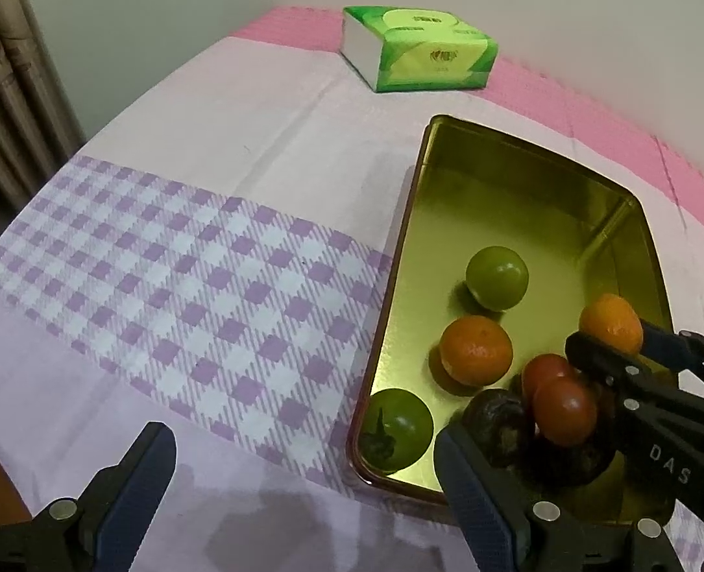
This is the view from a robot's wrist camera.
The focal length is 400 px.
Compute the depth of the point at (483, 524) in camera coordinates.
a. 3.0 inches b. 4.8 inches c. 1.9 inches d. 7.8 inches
a.
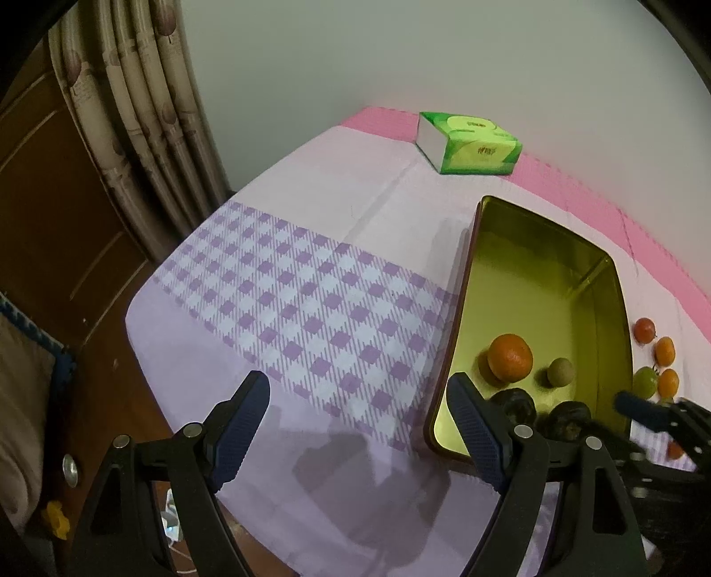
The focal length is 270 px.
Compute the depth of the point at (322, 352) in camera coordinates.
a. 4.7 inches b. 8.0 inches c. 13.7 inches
b.
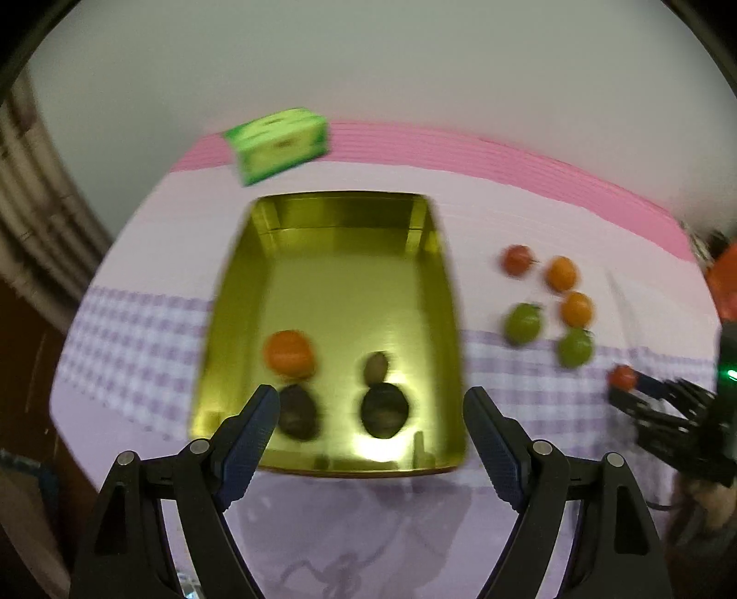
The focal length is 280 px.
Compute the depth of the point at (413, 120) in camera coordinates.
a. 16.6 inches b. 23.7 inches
a.
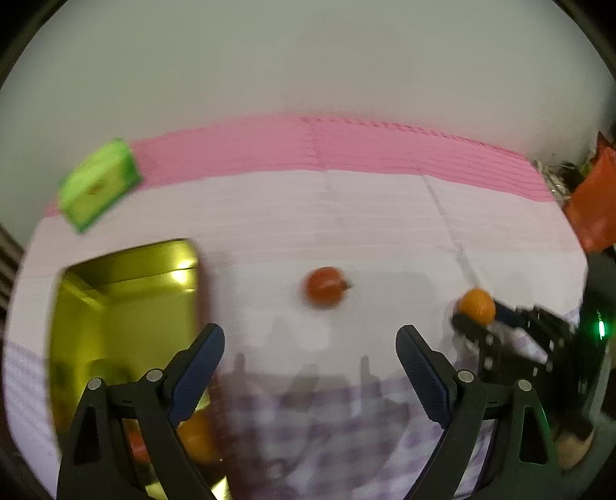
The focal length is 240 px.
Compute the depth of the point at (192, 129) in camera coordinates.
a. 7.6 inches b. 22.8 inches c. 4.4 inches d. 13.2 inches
d.
